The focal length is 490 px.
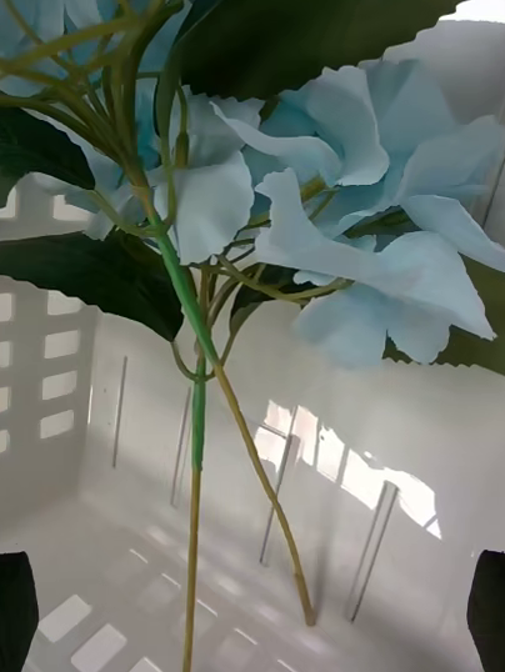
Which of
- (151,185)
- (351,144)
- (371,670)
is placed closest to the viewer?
(351,144)

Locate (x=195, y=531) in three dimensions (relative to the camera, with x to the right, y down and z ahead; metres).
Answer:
(-0.023, 0.081, 0.204)

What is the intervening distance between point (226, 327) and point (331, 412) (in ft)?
0.209

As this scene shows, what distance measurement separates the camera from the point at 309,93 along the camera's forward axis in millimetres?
111

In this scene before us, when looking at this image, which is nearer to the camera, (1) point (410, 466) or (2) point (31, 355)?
(1) point (410, 466)

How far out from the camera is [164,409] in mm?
273

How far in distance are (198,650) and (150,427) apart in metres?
0.114

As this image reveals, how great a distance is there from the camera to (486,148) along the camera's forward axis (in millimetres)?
116

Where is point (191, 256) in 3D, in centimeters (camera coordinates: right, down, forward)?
(-1.7, -2.2, 13.4)

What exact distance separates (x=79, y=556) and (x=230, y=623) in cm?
9.5

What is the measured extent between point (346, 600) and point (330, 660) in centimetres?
3.5

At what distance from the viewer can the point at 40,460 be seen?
0.959 ft

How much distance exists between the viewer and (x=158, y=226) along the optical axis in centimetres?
13.1

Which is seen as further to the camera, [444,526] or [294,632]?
[294,632]

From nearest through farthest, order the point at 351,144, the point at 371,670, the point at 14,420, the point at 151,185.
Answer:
the point at 351,144 → the point at 151,185 → the point at 371,670 → the point at 14,420

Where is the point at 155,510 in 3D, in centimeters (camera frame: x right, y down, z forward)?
(-5.7, 10.3, 29.0)

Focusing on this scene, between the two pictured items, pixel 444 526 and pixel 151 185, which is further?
pixel 444 526

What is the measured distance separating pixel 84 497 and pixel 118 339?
114 millimetres

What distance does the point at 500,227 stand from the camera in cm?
16.7

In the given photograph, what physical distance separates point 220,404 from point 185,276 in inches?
4.67

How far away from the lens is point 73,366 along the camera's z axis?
0.287m

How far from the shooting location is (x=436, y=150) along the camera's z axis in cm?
10.8

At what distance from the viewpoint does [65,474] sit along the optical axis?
0.310 m
